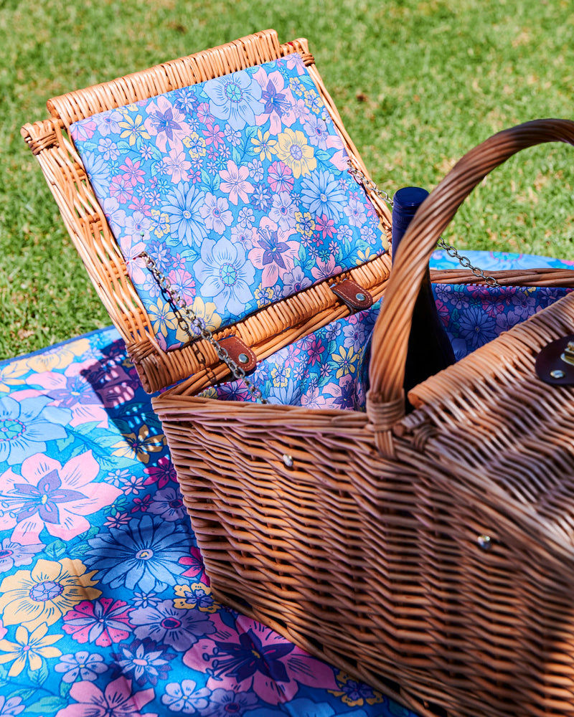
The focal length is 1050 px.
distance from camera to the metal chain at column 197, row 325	88.5 cm
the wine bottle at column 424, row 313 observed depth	86.2 cm
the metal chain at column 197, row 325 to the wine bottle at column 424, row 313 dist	18.9 cm
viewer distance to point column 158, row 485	99.3 cm
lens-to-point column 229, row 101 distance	95.2 cm
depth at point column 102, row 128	88.9 cm
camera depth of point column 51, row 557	91.6 cm
